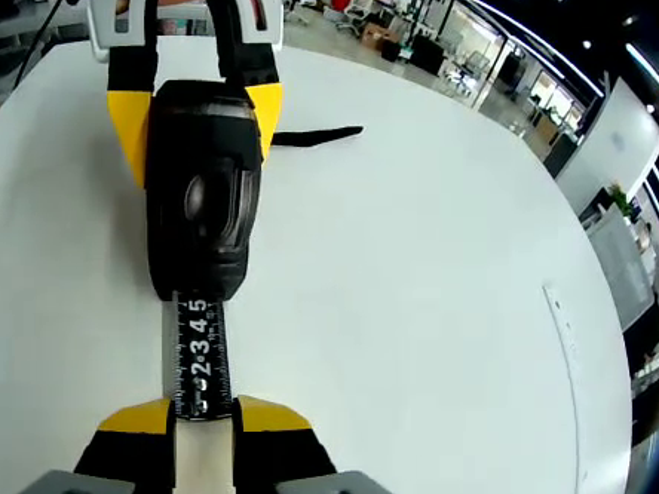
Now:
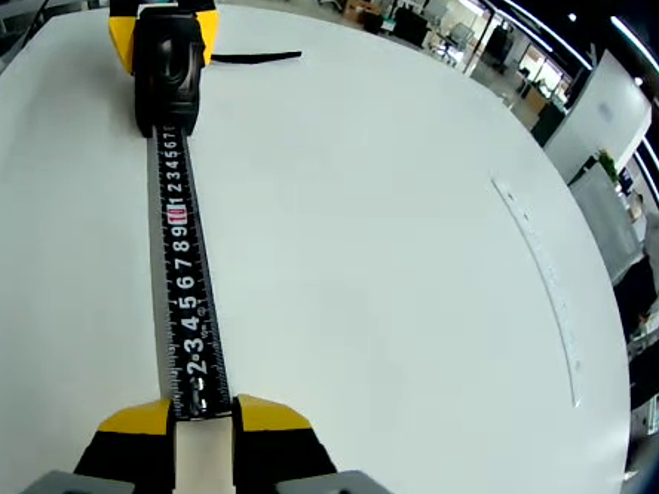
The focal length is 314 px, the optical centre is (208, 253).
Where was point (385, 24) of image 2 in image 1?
[402, 52]
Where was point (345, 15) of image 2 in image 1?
[362, 42]
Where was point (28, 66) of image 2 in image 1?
[14, 124]
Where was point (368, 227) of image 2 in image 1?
[432, 417]
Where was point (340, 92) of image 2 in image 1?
[406, 190]
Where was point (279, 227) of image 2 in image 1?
[340, 446]
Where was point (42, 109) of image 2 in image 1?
[22, 214]
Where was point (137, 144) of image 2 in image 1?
[155, 311]
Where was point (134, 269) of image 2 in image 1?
out of view
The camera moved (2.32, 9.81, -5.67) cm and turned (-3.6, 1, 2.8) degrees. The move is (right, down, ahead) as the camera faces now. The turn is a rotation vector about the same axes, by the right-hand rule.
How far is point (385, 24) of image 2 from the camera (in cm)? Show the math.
Same point in image 1: (402, 52)
Lens distortion: too large to triangulate
Estimated depth ≈ 292.7 cm
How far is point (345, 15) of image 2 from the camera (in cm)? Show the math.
Same point in image 1: (362, 42)
Lens distortion: too large to triangulate
Estimated depth ≈ 302.3 cm
